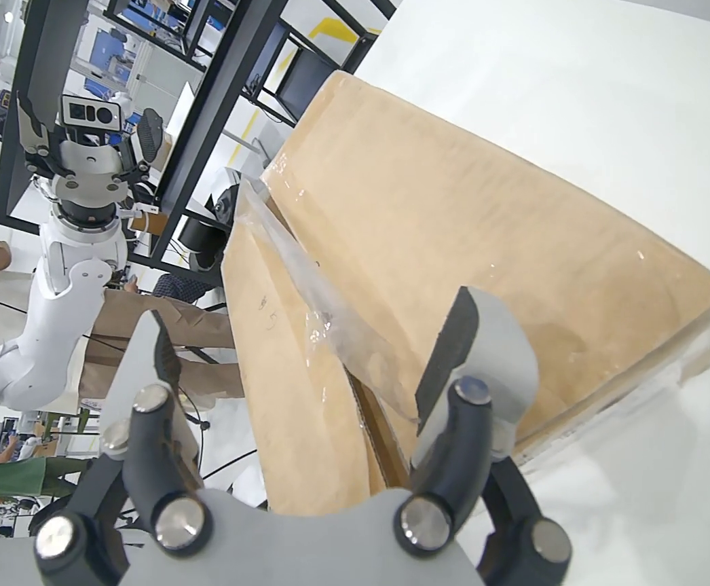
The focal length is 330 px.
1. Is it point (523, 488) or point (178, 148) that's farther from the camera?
point (178, 148)
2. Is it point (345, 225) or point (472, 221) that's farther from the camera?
point (345, 225)
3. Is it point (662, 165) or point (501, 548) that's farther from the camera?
point (662, 165)
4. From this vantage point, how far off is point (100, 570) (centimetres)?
5.8
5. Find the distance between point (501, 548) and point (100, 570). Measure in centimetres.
8.2
